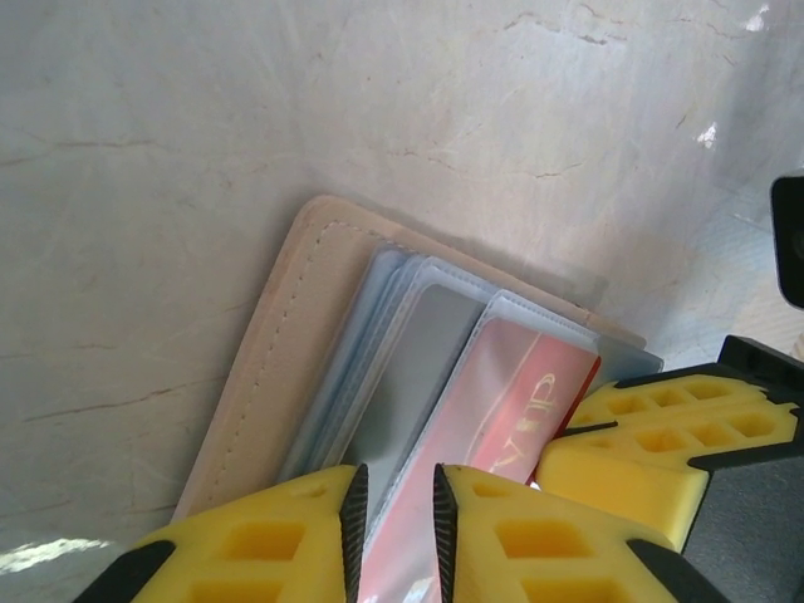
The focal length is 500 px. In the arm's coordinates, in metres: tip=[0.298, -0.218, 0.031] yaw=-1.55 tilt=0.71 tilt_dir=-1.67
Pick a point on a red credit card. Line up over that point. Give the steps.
Red credit card: at (528, 402)
Spot straight below the gripper: (381, 472)
Error right in the image ≈ 0.042 m
Error up in the image ≈ -0.004 m
Image right, in the arm's axes = (cos(yaw), sin(yaw)) = (cos(-1.55), sin(-1.55)) = (0.021, -1.000)
Image up, in the arm's axes = (-sin(yaw), cos(yaw)) = (1.000, 0.021)
Move = error right × image right + error up × image up = 0.042 × (0.021, -1.000) + (-0.004) × (1.000, 0.021) = (-0.003, -0.042) m
Goal = tip + move = (0.298, -0.218) + (-0.003, -0.042) = (0.295, -0.260) m
Length of the move = √((-0.003)² + (-0.042)²) = 0.042 m
Lined up before moving (within 0.02 m)? 0.042 ≥ 0.02, so no
